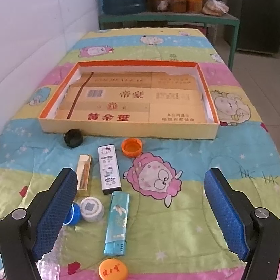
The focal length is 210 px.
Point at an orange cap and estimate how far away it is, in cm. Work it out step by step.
Location: (131, 147)
Opposite edges: (121, 148), (142, 148)
Apparent span = 142 - 121 = 21 px
True span ≈ 3.2 cm
Distance = focal length * true span / apparent span = 210 * 3.2 / 21 = 32.0 cm
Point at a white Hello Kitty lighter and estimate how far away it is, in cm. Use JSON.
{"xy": [109, 170], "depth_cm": 27.4}
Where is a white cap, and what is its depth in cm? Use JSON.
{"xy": [92, 208], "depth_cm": 22.7}
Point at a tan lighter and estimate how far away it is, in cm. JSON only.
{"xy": [84, 175], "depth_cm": 26.0}
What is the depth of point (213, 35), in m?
2.118
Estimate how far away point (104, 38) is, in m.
0.768
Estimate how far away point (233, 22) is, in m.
1.036
